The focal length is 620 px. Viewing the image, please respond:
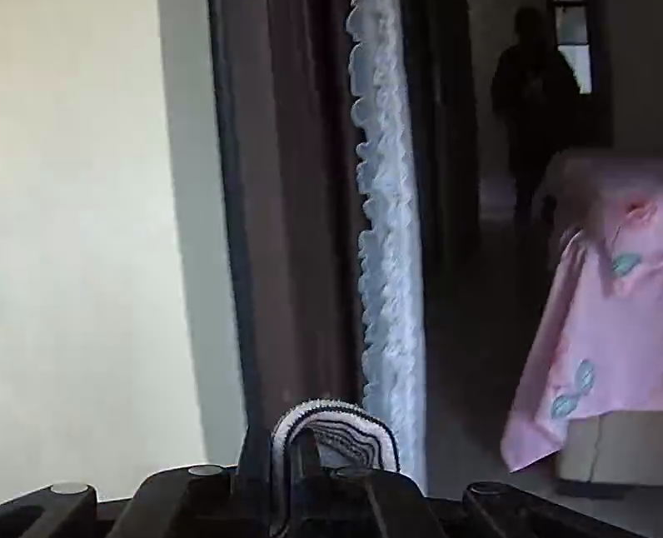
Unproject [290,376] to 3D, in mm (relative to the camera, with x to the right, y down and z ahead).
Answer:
(-44, 115, 661)

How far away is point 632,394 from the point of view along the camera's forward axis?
3.608 ft

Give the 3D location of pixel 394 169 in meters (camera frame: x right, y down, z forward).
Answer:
(0.085, -0.133, 0.818)

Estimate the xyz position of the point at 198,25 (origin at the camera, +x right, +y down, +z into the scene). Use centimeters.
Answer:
(-12.5, -23.7, 55.8)

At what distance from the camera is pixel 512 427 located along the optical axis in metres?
1.288

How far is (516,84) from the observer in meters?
3.389

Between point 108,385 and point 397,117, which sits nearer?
point 108,385

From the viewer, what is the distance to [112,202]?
22.24 inches

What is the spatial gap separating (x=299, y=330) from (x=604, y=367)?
73.8 centimetres

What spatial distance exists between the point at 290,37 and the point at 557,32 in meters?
3.100

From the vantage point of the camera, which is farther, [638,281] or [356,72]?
[638,281]

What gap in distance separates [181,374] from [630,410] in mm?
943

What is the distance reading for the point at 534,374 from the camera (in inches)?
47.57

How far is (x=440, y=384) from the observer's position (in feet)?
6.132

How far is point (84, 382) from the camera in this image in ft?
2.098

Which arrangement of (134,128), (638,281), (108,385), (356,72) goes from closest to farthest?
(134,128) < (108,385) < (356,72) < (638,281)

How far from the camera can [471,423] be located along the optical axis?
1.609 metres

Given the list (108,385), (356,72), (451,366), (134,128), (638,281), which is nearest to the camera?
(134,128)

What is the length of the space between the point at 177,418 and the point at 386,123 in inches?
17.91

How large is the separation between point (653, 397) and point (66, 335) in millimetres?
1049

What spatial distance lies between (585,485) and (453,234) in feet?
6.420

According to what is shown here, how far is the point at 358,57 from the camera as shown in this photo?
76.4 cm
